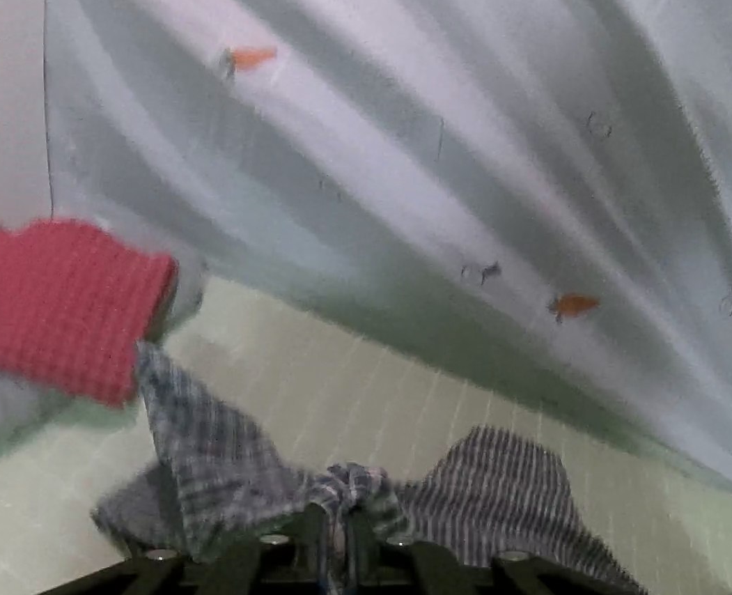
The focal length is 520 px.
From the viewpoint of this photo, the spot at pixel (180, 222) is 66.5cm away.
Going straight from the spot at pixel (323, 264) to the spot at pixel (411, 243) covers 11.6cm.
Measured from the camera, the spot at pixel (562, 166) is 52.2cm away.
